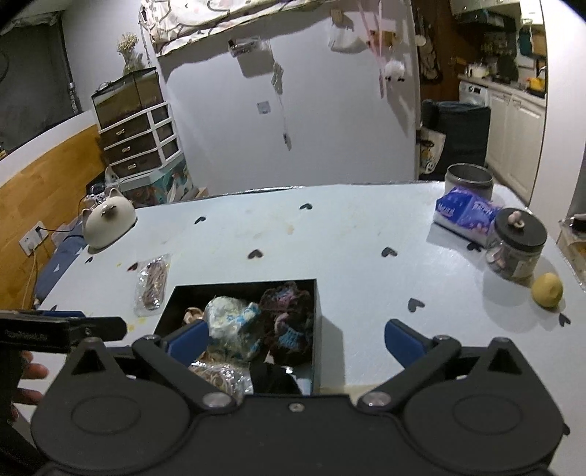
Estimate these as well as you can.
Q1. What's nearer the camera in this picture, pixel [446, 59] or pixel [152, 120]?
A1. Pixel [152, 120], I think.

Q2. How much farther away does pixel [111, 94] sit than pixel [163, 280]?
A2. Just about 41.4 centimeters.

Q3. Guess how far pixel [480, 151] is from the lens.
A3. Looks like 108.2 centimeters.

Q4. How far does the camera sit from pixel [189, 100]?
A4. Estimated at 107.9 centimeters.

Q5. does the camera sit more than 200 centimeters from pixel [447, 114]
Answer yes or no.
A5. no

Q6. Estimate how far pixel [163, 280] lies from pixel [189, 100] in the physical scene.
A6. I'd say 103.2 centimeters.

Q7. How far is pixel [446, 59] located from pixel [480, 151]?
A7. approx 210.5 centimeters

